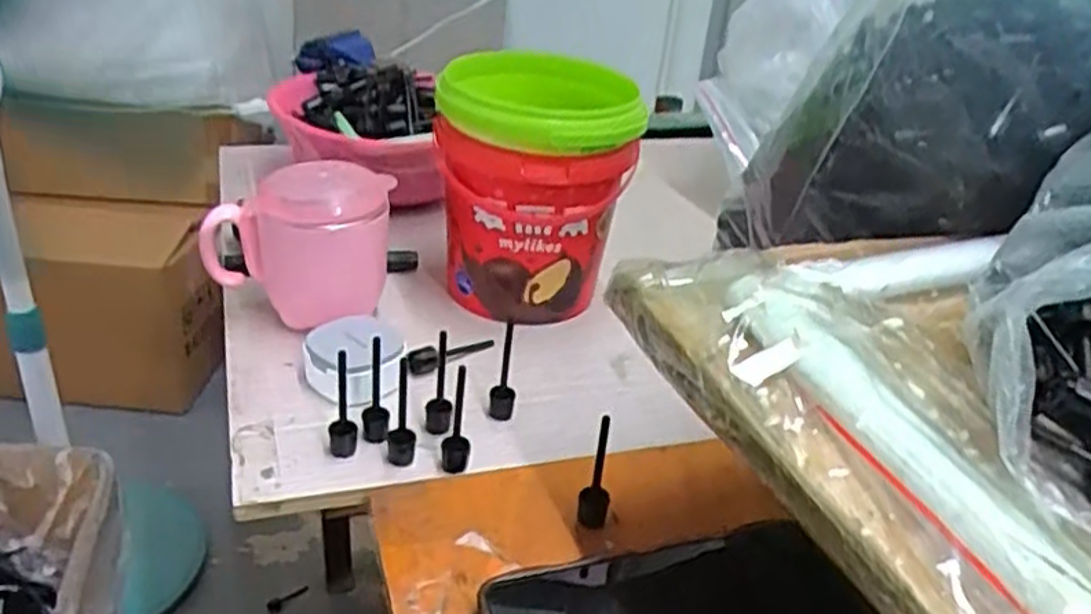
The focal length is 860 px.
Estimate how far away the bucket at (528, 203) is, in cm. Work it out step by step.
Endpoints: (540, 51), (540, 324)
Real size ~ 18.8 cm
Apparent size = 324 - 51 = 273 px
Depth = focal length * real size / apparent size = 860 * 18.8 / 273 = 59.2 cm
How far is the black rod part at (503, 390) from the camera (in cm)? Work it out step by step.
Endpoints: (508, 321), (502, 421)
Real size ~ 5.8 cm
Apparent size = sqrt((508 - 502)**2 + (421 - 321)**2) = 100 px
Depth = focal length * real size / apparent size = 860 * 5.8 / 100 = 49.9 cm
